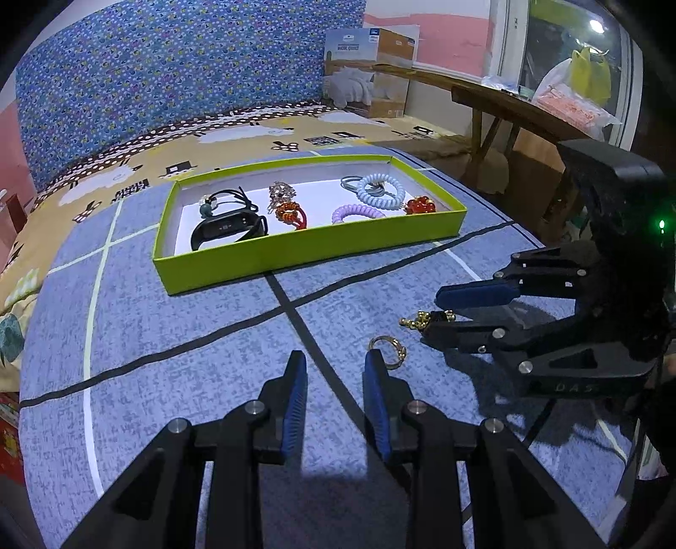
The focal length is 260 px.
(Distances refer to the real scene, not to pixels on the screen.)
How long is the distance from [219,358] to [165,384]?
38 mm

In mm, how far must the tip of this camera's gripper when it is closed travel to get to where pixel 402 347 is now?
46

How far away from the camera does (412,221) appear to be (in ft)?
0.680

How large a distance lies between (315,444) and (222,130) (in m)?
1.097

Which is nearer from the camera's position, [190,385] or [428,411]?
[428,411]

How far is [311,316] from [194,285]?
88mm

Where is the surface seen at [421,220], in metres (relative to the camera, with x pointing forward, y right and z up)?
(0.210, 0.075, 0.061)

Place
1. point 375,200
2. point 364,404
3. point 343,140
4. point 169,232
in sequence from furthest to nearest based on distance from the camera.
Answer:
point 343,140
point 375,200
point 169,232
point 364,404

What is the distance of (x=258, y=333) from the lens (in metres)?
0.151

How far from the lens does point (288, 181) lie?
0.291m

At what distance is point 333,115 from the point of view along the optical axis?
1.046 metres

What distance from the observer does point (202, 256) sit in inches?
6.10

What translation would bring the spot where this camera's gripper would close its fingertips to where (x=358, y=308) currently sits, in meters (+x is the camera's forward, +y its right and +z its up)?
(0.040, 0.016, 0.023)

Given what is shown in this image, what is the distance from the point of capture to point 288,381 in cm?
9.5

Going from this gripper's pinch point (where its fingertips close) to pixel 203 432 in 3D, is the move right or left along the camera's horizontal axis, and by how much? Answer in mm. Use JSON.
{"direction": "left", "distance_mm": 43}

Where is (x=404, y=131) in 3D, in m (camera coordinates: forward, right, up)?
(0.903, 0.290, 0.655)

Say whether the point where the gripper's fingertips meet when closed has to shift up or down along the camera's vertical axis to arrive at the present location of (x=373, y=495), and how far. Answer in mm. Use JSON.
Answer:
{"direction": "down", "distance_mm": 60}

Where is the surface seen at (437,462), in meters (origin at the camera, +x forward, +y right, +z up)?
(0.053, 0.027, -0.045)

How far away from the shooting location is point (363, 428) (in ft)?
0.383

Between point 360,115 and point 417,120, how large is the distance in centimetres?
33.1

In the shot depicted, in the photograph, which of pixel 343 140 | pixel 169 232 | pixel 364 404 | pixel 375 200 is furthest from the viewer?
pixel 343 140

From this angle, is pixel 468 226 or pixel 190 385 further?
pixel 468 226

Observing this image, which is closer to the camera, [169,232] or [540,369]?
[540,369]

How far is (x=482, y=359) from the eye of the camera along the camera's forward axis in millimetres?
150

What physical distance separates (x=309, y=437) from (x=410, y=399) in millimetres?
58

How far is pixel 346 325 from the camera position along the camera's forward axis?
16.1 centimetres
